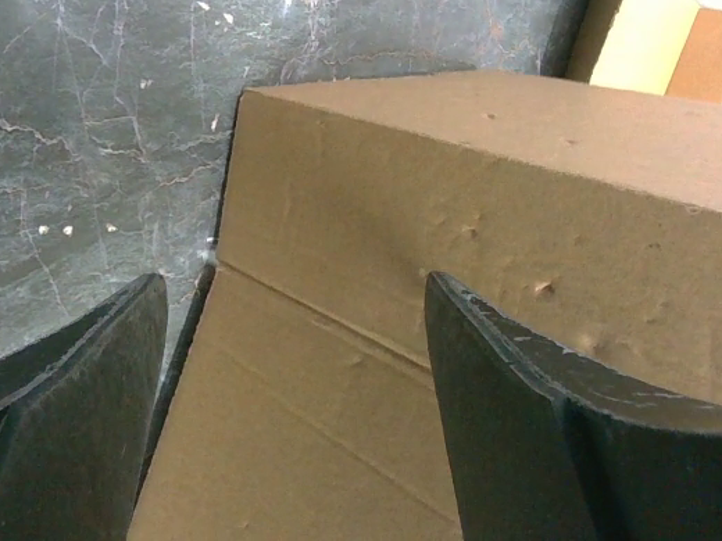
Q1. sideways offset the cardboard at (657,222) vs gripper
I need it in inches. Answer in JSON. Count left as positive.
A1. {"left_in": -3.0}

